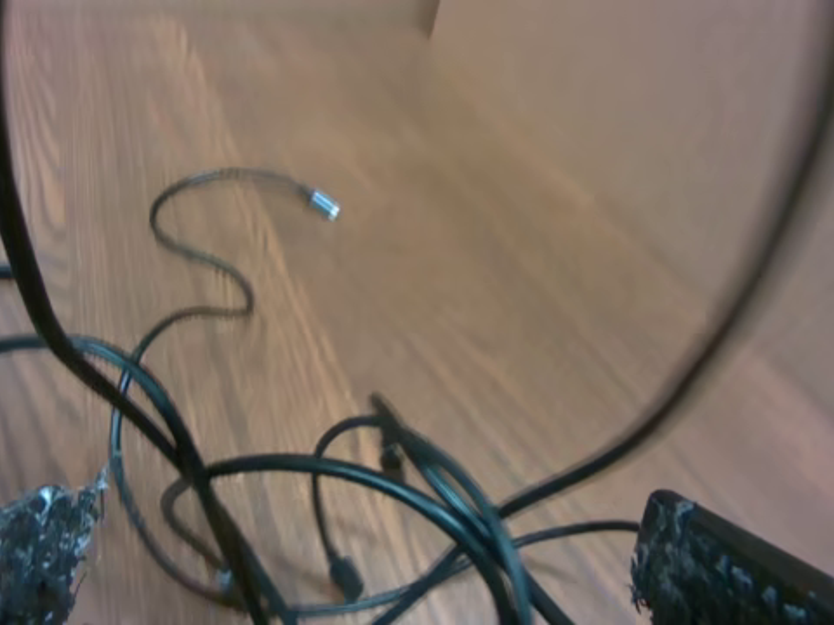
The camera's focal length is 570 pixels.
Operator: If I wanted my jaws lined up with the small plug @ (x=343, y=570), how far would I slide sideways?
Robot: Left by 14 mm.
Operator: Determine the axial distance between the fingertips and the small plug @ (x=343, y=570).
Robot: ~144 mm.
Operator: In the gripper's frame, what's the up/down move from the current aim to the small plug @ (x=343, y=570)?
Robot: Down by 181 mm.
